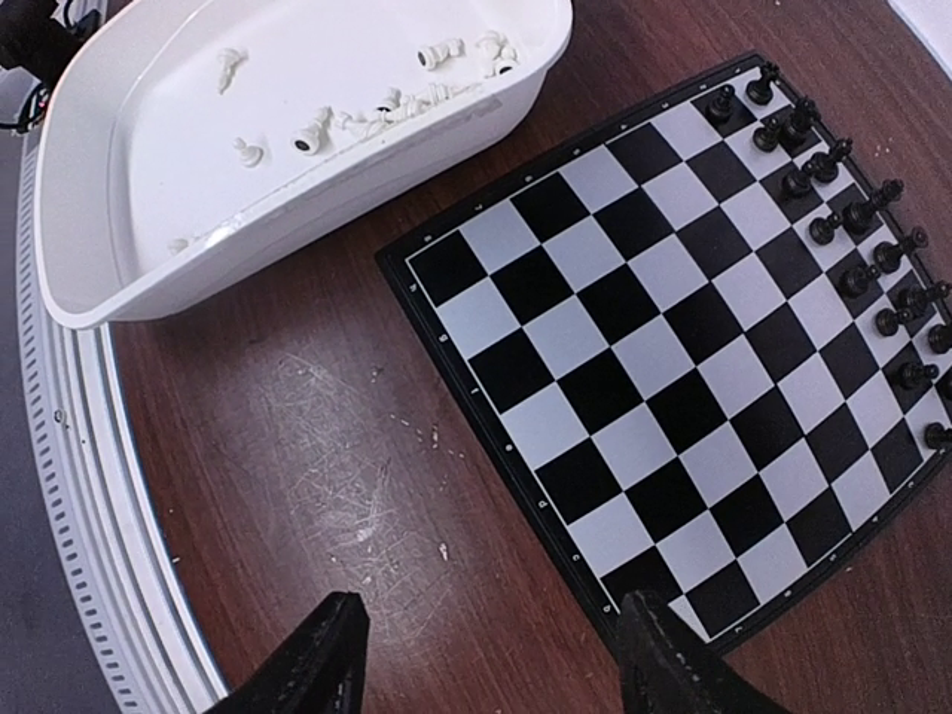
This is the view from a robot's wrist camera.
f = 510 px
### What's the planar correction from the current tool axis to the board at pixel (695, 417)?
Move the gripper 10.1 centimeters right and 3.4 centimeters down.

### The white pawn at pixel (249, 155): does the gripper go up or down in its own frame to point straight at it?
You'd move up.

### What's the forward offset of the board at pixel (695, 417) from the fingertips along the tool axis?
About 13.6 centimeters, forward only.

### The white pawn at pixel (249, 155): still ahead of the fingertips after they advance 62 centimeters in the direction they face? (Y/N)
N

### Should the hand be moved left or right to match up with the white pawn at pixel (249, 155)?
The white pawn at pixel (249, 155)? left.

